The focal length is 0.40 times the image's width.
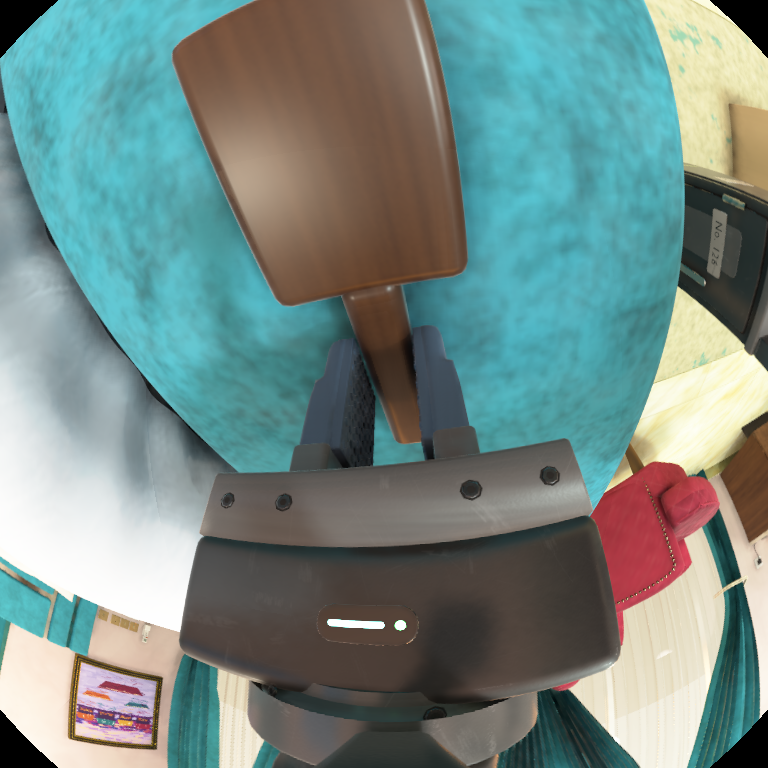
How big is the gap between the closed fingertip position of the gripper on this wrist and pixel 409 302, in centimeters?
3.0

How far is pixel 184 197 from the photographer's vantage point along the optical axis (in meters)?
0.095

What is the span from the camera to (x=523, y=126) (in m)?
0.077

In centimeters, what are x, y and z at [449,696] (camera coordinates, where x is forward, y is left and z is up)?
(3.1, -1.1, -5.3)

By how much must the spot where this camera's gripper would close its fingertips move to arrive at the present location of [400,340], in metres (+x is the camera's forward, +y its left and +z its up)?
(-0.017, -0.003, 0.009)

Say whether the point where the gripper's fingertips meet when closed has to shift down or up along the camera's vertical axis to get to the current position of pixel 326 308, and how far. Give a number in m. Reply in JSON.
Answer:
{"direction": "up", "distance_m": 0.027}

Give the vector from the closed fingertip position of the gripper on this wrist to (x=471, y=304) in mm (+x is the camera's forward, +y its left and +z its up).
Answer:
(0, -37, 29)

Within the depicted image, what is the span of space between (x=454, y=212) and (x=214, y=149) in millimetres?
72

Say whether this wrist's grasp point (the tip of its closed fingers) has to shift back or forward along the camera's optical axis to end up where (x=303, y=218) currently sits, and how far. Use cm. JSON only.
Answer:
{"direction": "back", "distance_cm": 5.4}

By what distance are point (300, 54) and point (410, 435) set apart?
0.560ft

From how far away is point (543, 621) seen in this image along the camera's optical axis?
0.036 metres

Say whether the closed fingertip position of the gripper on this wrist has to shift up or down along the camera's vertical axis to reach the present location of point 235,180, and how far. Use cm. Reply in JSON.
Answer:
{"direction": "up", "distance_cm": 5.0}

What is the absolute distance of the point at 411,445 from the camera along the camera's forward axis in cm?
20.2

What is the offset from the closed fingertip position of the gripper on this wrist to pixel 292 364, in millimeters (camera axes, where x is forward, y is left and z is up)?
(26, 53, 3)

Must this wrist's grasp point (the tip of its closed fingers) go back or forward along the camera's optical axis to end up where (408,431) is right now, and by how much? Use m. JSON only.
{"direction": "forward", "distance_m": 0.033}

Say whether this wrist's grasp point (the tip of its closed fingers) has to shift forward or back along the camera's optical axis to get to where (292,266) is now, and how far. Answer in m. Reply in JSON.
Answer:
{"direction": "back", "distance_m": 0.042}

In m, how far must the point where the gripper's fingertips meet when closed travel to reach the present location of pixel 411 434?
0.051

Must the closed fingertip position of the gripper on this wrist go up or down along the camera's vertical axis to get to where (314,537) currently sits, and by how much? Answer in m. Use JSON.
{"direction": "down", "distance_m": 0.041}

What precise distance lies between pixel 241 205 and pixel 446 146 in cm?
6.0

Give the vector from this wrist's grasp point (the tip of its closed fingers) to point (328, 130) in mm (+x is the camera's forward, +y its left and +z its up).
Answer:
(-74, 18, 57)
